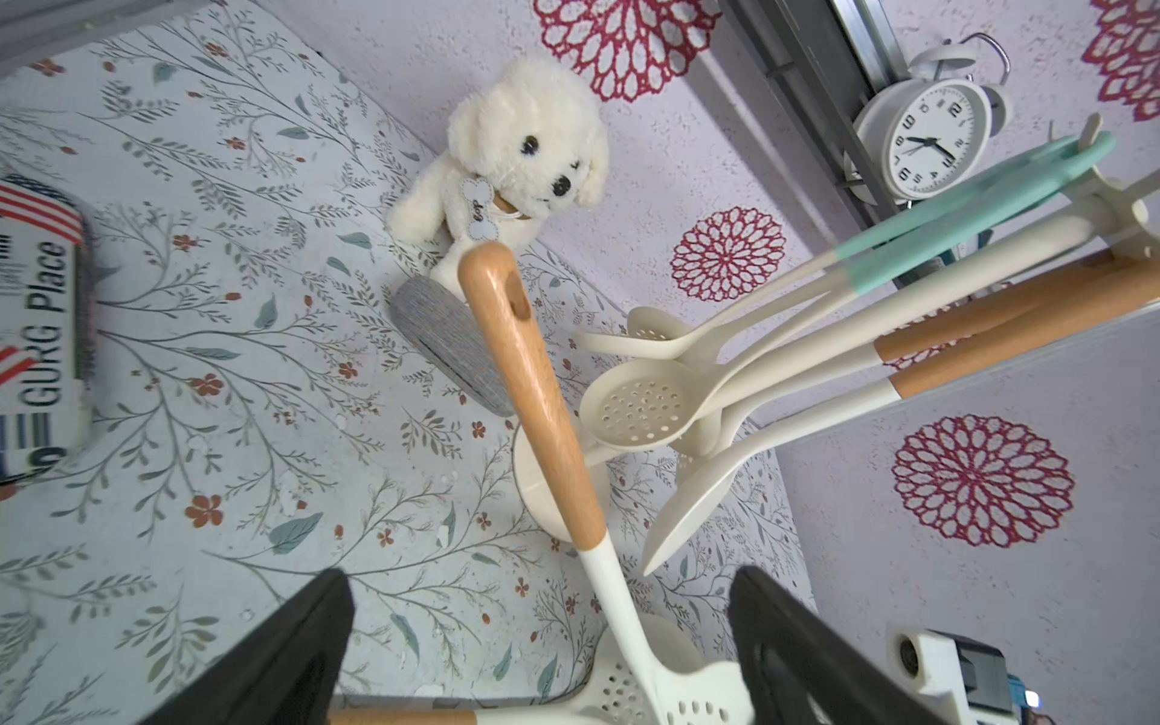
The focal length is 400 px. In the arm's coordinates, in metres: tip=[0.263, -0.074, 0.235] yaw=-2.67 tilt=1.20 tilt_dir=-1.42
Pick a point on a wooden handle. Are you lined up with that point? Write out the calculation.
Wooden handle: pixel (1005, 345)
Where the gripper would land if lowered straight down: (303, 636)
Error right in the image ≈ 0.228 m
Error up in the image ≈ 0.116 m
Image right, in the arm's axes = (cos(yaw), sin(yaw)) = (cos(-2.67), sin(-2.67)) = (-0.891, -0.454)
Image up, in the arm's axes = (-sin(yaw), cos(yaw)) = (0.454, -0.891)
Move = error right × image right + error up × image up = 0.228 × (-0.891, -0.454) + 0.116 × (0.454, -0.891) = (-0.150, -0.207) m
New position = tip + move = (0.263, -0.074) + (-0.150, -0.207) = (0.113, -0.281) m
Length of the move = √((-0.150)² + (-0.207)²) = 0.256 m
Lined up (within 0.02 m)? 0.256 ≥ 0.02, so no
